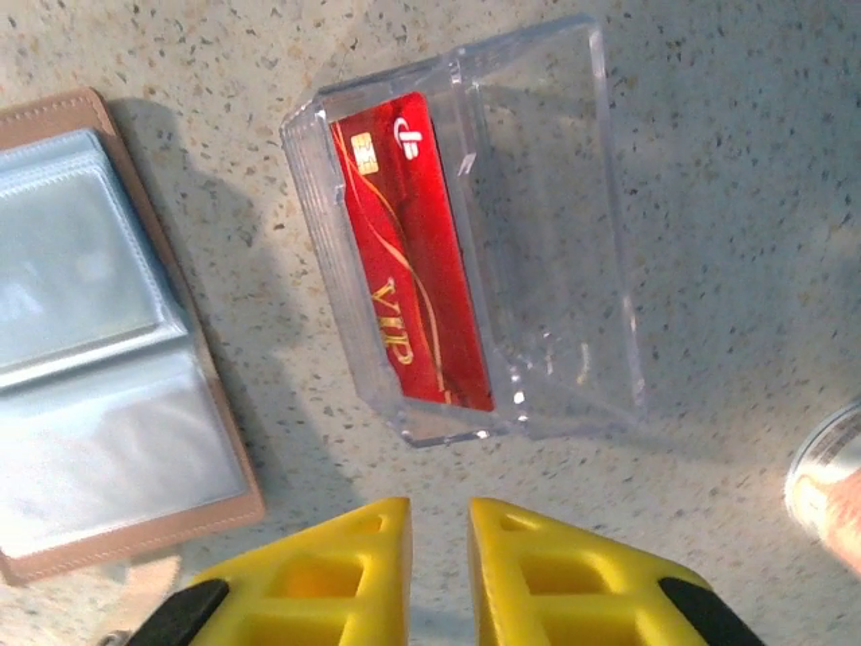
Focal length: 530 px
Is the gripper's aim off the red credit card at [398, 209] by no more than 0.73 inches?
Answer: no
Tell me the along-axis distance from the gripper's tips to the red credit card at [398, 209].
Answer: About 79 millimetres.
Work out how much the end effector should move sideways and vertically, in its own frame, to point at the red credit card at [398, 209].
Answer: Left: 11 millimetres; up: 37 millimetres.
